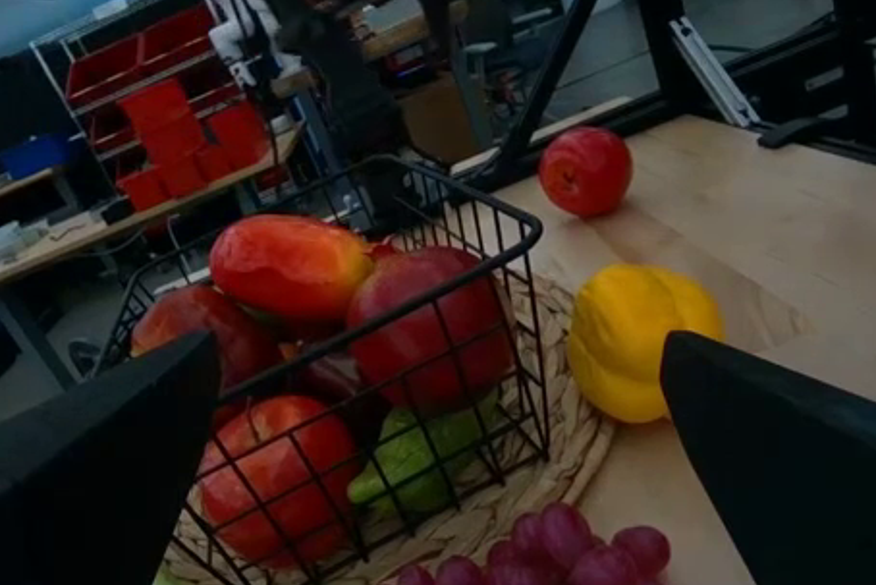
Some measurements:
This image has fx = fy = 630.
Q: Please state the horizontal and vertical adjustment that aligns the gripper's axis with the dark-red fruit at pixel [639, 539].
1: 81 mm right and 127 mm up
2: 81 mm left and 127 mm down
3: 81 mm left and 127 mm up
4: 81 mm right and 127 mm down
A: 4
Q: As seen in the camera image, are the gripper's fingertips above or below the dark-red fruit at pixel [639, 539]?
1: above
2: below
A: 1
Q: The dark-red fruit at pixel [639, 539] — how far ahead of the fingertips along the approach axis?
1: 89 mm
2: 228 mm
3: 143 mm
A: 1
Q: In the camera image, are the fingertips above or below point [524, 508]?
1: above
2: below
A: 1
